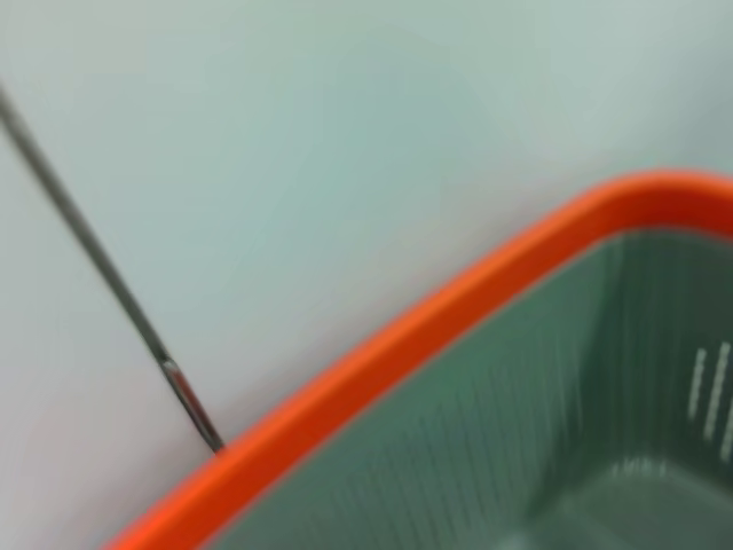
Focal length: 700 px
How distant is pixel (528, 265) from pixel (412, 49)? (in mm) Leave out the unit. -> 105
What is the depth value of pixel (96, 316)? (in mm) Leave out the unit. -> 246
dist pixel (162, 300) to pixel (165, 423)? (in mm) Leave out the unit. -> 60
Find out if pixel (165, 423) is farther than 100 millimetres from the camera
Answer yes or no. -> yes
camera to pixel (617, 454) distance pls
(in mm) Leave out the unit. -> 412
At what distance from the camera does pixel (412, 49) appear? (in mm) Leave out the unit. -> 250
